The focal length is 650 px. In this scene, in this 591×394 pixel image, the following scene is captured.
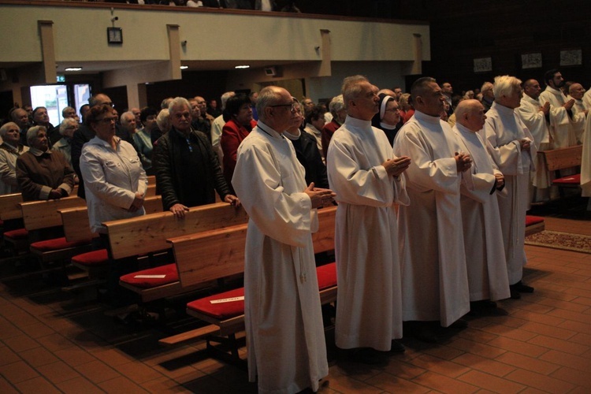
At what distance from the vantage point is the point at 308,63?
1505 cm

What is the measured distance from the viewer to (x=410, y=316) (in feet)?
14.9

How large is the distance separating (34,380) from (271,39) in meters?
10.9

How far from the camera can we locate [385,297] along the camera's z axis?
4.12 m

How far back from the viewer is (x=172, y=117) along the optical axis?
511 cm

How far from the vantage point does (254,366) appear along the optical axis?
12.1 ft

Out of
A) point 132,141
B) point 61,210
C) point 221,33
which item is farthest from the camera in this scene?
point 221,33

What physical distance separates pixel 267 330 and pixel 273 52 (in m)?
11.2

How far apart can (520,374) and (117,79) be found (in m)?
12.7

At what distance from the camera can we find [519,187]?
546 centimetres

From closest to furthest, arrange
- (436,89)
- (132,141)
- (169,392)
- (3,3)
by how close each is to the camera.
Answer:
(169,392) < (436,89) < (132,141) < (3,3)

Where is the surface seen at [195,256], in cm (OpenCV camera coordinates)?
(-68, 40, 444)

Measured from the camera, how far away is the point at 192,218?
16.7ft

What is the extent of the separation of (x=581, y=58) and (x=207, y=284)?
12377mm

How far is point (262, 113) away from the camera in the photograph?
3.65 m

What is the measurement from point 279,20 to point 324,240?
993cm

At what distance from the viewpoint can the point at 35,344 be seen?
485 centimetres

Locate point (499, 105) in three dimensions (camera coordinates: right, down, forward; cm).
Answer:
(175, -78, 561)

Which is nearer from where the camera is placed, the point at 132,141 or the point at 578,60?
the point at 132,141

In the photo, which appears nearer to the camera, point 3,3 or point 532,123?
point 532,123

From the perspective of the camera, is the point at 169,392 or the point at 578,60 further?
the point at 578,60

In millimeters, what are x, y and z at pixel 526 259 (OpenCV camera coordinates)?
(2113, 572, 5980)

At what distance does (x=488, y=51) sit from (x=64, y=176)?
12418 mm
